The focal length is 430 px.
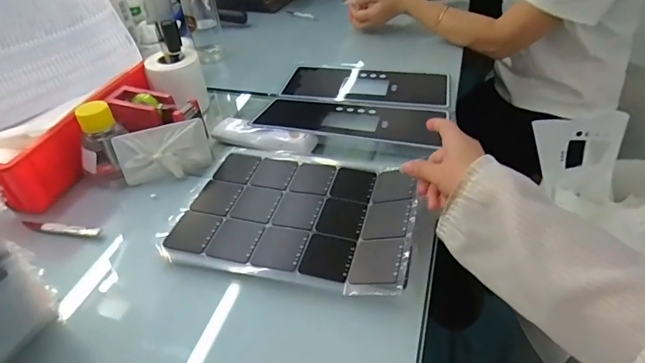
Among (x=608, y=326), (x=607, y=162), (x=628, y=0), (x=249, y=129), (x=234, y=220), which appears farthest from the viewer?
(x=607, y=162)

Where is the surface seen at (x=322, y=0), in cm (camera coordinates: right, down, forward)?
(0.1, -49.8, 117.7)

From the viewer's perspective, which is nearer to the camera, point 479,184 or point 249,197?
point 479,184

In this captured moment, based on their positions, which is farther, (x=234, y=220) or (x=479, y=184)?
(x=234, y=220)

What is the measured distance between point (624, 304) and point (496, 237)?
10.7 centimetres

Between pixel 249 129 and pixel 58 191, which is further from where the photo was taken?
pixel 249 129

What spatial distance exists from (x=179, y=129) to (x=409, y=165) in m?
0.300

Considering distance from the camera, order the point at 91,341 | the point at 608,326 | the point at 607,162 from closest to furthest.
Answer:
1. the point at 608,326
2. the point at 607,162
3. the point at 91,341

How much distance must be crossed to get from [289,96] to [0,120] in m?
0.426

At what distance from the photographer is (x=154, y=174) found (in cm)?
58.0

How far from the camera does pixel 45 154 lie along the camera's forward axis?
526 mm

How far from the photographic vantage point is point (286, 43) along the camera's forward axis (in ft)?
3.576

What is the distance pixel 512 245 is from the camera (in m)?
0.380

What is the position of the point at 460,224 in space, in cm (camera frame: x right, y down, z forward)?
(13.6, 4.2, 42.0)

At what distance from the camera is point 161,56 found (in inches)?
26.95

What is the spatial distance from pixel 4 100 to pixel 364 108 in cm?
53.0

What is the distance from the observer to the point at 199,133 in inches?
22.62

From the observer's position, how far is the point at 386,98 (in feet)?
2.352

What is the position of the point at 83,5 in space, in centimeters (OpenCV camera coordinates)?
(-37.6, -27.6, 67.2)

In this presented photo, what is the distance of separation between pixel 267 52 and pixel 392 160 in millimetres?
611

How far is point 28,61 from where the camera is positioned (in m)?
0.640

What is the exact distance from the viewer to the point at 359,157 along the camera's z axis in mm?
604

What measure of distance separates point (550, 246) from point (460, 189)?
0.090 m
